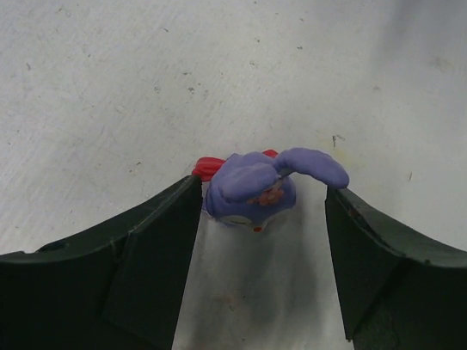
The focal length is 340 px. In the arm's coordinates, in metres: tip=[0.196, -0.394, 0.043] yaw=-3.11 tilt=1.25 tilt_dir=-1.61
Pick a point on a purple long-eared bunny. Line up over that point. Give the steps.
Purple long-eared bunny: pixel (251, 188)
Going straight down, the gripper lands at: (262, 186)
Error right in the image ~ -0.012 m
Error up in the image ~ -0.016 m
Image right, in the arm's axes = (cos(yaw), sin(yaw)) = (cos(-3.11), sin(-3.11)) = (-1.000, -0.032)
Image up, in the arm's axes = (-sin(yaw), cos(yaw)) = (0.032, -1.000)
Move = error right * image right + error up * image up = -0.012 * (-1.000, -0.032) + (-0.016) * (0.032, -1.000) = (0.011, 0.016) m
Goal = tip + move = (0.196, -0.394) + (0.011, 0.016) = (0.207, -0.378) m
Distance to move = sqrt(0.011**2 + 0.016**2) = 0.019 m
Lined up to begin with (within 0.02 m)? 0.019 < 0.02, so yes
